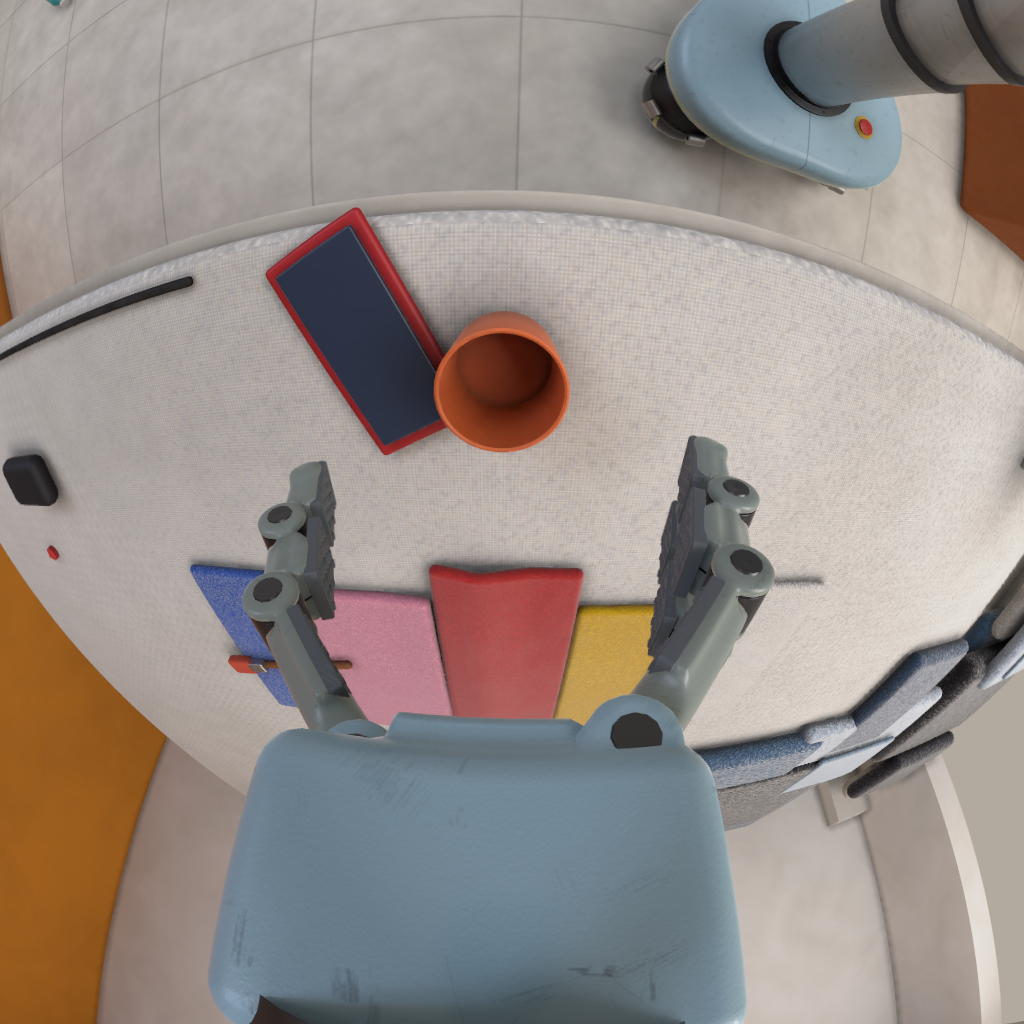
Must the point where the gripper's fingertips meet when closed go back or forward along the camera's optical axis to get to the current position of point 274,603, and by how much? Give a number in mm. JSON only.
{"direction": "back", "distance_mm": 57}

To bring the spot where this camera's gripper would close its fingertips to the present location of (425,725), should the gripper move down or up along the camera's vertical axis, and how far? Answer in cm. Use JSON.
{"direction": "down", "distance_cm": 4.0}

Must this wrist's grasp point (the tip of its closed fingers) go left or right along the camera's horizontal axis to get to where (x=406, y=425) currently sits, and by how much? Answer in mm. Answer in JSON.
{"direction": "left", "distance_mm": 68}

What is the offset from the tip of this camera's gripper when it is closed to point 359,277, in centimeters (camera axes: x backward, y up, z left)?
(-8.1, 13.2, 8.8)

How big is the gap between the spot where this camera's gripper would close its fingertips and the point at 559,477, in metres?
0.189

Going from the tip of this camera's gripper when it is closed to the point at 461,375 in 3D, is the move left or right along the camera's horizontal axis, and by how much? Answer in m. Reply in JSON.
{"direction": "left", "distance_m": 0.029}

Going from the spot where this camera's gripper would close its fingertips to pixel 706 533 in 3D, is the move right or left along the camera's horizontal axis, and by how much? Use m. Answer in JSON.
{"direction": "right", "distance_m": 0.048}

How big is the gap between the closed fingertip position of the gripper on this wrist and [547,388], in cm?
14.4

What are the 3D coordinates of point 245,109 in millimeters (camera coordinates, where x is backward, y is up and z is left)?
(-560, 915, 606)

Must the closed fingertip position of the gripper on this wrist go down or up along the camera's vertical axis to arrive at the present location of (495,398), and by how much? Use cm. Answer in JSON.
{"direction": "up", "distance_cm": 6.5}

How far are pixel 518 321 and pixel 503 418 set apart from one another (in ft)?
0.217

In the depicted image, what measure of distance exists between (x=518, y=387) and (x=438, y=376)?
0.072 meters

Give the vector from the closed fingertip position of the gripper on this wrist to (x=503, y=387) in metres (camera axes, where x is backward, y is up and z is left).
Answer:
(-0.131, 0.072, 0.002)

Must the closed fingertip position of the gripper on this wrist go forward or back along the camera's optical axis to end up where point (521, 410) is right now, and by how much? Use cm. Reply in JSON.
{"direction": "forward", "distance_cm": 13.1}

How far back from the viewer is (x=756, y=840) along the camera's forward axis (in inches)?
55.56

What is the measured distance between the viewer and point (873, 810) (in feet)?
4.225

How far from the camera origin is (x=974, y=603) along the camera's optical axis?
470 millimetres

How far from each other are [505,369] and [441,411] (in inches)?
2.43

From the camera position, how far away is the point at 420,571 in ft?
1.288

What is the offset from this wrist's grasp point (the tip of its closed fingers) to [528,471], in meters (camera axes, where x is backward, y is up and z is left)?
(-0.181, 0.021, -0.016)
